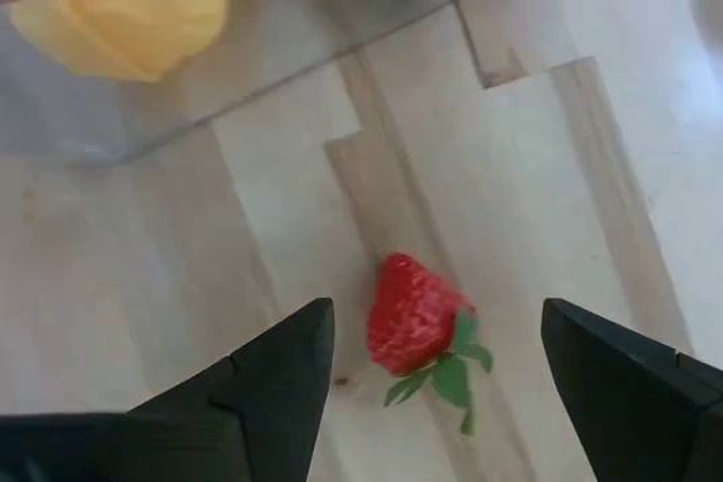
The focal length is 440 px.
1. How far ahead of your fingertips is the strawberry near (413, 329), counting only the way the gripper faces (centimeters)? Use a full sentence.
The fingertips would draw even with the strawberry near (413, 329) after a forward move of 0.6 centimeters.
